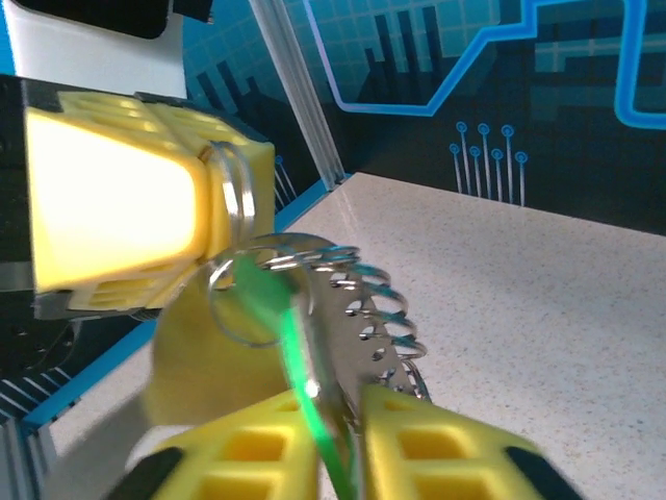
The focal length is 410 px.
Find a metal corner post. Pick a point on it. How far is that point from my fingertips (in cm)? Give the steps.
Where the fingertips would meet: at (340, 405), depth: about 9.3 cm
Metal corner post: at (331, 174), depth: about 91.2 cm
Ahead = object depth - fingertip depth = 91.2 - 9.3 = 81.9 cm
Right of the fingertips: about -0.8 cm
Down from the fingertips: about -21.2 cm
Distance = sqrt(ahead^2 + right^2 + down^2) = sqrt(81.9^2 + (-0.8)^2 + (-21.2)^2) = 84.6 cm
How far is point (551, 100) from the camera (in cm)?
49.9
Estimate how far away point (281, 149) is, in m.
0.839
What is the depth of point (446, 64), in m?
0.570
